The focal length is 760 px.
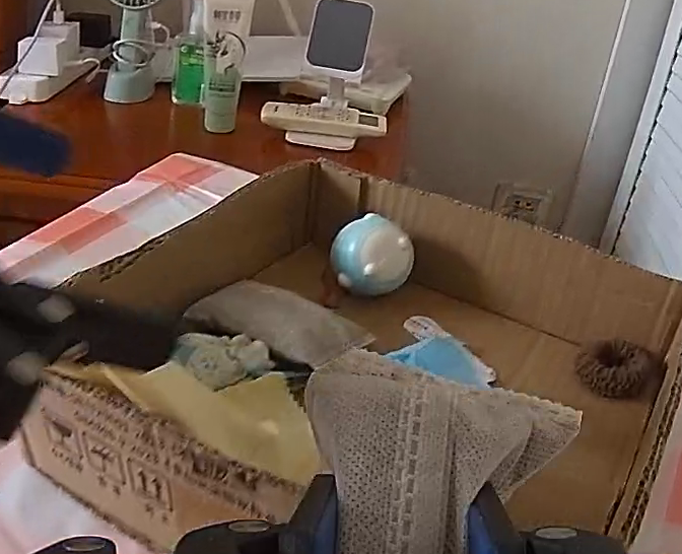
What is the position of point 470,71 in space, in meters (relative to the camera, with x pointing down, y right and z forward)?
(-0.286, 0.175, 1.013)

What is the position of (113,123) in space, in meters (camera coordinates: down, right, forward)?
(-0.169, -0.251, 0.795)

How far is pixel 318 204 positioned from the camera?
1.560 ft

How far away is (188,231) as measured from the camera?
381mm

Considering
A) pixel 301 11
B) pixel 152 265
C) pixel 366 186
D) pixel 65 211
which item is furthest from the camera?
pixel 301 11

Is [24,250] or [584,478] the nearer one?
[584,478]

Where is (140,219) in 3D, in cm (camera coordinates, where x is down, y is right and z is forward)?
(-4.0, -14.0, 51.5)

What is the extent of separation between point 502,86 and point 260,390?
0.800 meters

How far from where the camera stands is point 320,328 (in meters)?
0.380

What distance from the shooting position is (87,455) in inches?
11.13

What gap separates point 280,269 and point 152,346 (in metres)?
0.265

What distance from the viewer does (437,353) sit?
0.951ft

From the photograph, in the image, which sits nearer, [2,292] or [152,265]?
[2,292]

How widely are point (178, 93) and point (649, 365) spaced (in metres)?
0.634

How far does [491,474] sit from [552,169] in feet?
3.256

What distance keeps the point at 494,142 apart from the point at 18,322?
97.4 cm

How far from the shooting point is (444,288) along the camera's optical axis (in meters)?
0.456

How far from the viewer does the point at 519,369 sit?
40.2 centimetres

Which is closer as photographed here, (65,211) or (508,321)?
(508,321)

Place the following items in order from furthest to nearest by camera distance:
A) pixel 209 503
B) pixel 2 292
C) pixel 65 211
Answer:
1. pixel 65 211
2. pixel 209 503
3. pixel 2 292

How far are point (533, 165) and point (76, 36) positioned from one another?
0.657 metres

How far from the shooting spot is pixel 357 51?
780 mm

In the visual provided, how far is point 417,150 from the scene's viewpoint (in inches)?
42.70
